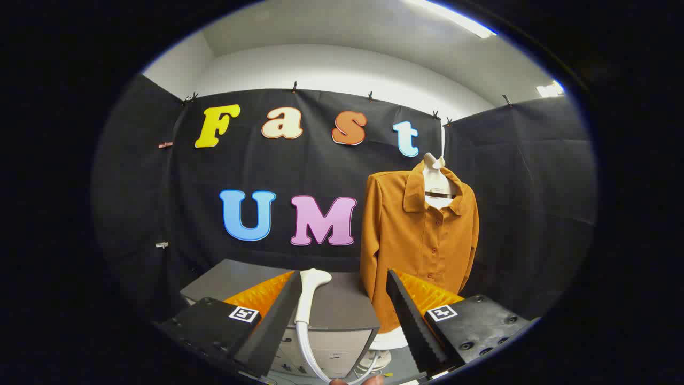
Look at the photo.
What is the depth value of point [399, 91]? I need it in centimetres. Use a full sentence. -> Along the camera's viewing axis, point [399, 91] is 109.8 cm out.
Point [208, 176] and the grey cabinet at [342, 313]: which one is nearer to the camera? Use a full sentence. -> Between point [208, 176] and the grey cabinet at [342, 313], the one closer to the camera is the grey cabinet at [342, 313].
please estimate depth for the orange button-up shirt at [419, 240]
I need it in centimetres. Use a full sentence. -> The range from the camera to the orange button-up shirt at [419, 240] is 46.5 cm.
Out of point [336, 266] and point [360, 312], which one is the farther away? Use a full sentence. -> From the camera's viewpoint, the farther of point [336, 266] and point [360, 312] is point [336, 266].
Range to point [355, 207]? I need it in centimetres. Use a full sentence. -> Along the camera's viewing axis, point [355, 207] is 101.5 cm out.
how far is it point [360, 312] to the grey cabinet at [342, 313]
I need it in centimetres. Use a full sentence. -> The distance separating point [360, 312] and the grey cabinet at [342, 313] is roughly 4.9 cm.
